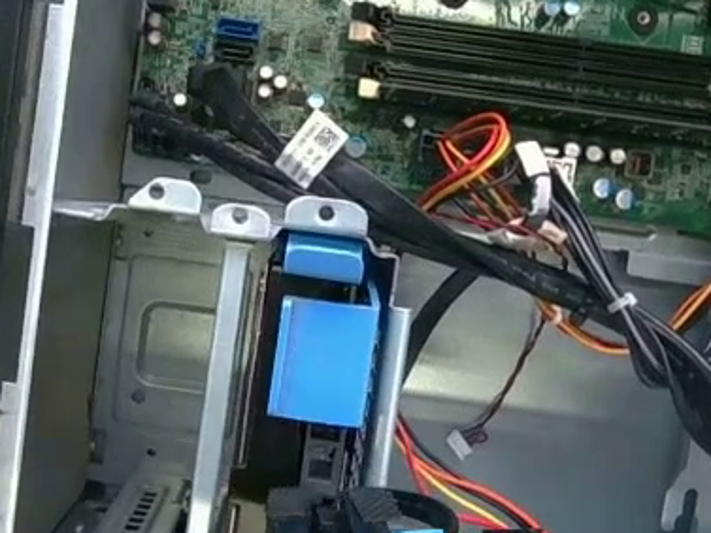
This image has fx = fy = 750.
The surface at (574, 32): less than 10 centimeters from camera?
no
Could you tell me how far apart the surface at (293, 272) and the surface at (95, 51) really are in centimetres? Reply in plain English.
A straight line from the surface at (293, 272) to the surface at (95, 51) would be 12.8 centimeters long.
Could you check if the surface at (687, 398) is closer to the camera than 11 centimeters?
no
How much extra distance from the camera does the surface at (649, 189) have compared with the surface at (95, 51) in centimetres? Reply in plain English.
Seen from the camera, the surface at (649, 189) lies further off than the surface at (95, 51) by about 7.3 centimeters.
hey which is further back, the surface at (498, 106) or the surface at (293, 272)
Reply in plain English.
Comparing how far the surface at (498, 106) and the surface at (293, 272) are from the camera, the farther is the surface at (498, 106).
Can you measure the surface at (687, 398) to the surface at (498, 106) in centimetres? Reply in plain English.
The 3D distance between the surface at (687, 398) and the surface at (498, 106) comes to 11.5 centimeters.
